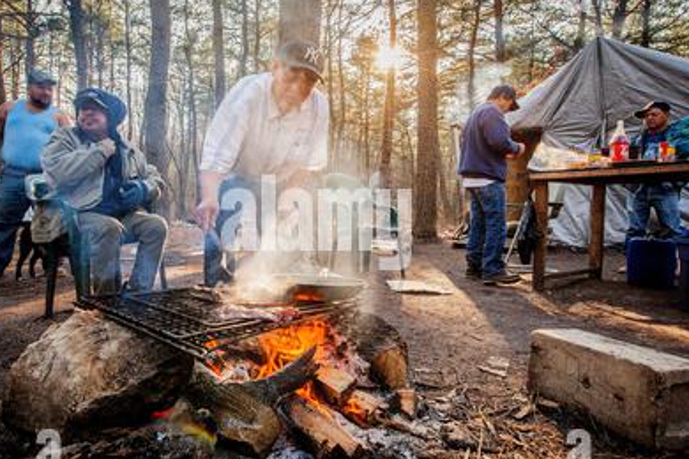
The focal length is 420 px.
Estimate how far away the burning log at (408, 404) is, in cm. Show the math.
Edges: (406, 388), (411, 418)
Physical size ≈ 14.2 cm
Size in the image = √((411 − 406)² + (418 − 388)²) = 30 px
Depth = focal length × physical size / size in the image = 420 × 14.2 / 30 = 198.8 cm
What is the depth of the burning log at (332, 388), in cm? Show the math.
Edges: (318, 369), (350, 395)
Physical size ≈ 18.6 cm
Size in the image = √((350 − 318)² + (395 − 369)²) = 41 px
Depth = focal length × physical size / size in the image = 420 × 18.6 / 41 = 190.5 cm
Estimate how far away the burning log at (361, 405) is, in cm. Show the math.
Edges: (346, 396), (383, 419)
Physical size ≈ 18.8 cm
Size in the image = √((383 − 346)² + (419 − 396)²) = 44 px
Depth = focal length × physical size / size in the image = 420 × 18.8 / 44 = 179.5 cm
